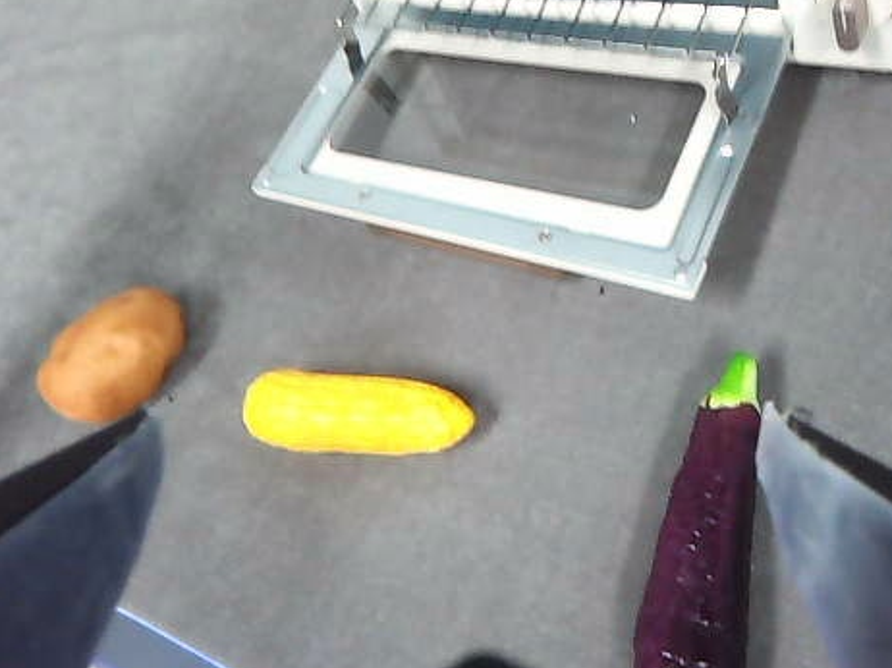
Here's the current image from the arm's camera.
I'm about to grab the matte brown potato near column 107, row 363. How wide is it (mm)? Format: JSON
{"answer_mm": 63}

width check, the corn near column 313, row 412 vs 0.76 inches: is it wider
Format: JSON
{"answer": true}

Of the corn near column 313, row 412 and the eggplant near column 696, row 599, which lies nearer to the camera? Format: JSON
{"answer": "eggplant"}

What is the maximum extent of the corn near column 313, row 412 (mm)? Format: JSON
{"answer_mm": 130}

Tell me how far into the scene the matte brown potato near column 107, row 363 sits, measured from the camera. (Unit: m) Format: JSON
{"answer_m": 0.51}

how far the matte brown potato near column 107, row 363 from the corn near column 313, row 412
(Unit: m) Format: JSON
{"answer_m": 0.14}

